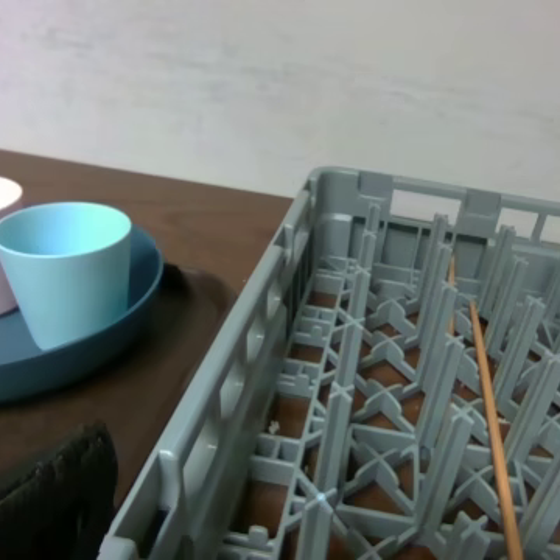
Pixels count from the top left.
Question: Holding the gripper still, which way must the light blue cup be shifted, left or right as the camera sees it, to end up at the gripper?
Answer: right

Question: Which way, left or right, should you tell someone standing in front of the camera and facing it to turn so the light blue cup is straight ahead?
Answer: right

